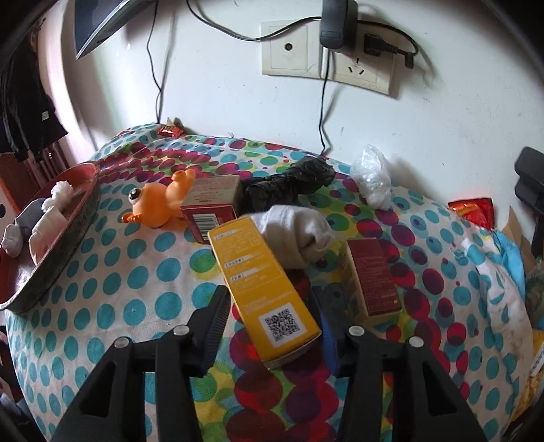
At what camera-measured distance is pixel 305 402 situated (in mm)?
99

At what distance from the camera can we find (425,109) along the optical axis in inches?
6.32

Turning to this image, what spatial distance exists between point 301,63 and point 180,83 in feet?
0.801

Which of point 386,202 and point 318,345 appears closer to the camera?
point 318,345

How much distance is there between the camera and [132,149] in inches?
13.18

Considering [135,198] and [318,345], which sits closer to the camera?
[318,345]

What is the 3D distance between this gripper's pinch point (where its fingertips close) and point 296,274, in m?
0.040

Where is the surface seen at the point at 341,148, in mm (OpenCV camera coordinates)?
(103, -120, 262)

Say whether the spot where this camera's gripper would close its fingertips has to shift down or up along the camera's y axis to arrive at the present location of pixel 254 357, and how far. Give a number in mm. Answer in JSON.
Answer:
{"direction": "down", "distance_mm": 45}

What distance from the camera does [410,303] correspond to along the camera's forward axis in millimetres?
138

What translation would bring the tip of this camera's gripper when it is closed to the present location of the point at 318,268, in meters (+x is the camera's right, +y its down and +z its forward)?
(0.040, -0.009, 0.037)

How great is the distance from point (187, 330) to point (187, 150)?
32.3 cm

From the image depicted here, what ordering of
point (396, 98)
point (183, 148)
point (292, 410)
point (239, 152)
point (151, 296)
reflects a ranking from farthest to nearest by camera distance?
1. point (183, 148)
2. point (239, 152)
3. point (396, 98)
4. point (151, 296)
5. point (292, 410)

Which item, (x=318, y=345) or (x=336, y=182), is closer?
(x=318, y=345)

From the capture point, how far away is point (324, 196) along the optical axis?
0.225 meters

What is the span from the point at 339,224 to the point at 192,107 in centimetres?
34.2

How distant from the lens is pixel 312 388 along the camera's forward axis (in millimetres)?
105

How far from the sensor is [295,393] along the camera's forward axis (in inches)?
4.08

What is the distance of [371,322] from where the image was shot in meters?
0.118

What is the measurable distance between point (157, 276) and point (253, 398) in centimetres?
12.6

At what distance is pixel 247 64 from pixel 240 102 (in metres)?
0.067

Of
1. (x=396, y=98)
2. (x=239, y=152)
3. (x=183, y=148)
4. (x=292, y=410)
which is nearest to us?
(x=292, y=410)

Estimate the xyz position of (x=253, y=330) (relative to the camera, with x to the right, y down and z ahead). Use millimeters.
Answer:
(-7, 44, 88)

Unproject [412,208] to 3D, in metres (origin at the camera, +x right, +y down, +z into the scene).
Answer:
(0.180, -0.033, 0.212)

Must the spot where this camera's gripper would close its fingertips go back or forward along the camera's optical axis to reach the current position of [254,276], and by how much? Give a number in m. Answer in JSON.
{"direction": "back", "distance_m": 0.025}

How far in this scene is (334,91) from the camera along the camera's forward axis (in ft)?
0.682

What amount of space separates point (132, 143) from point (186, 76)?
0.175 metres
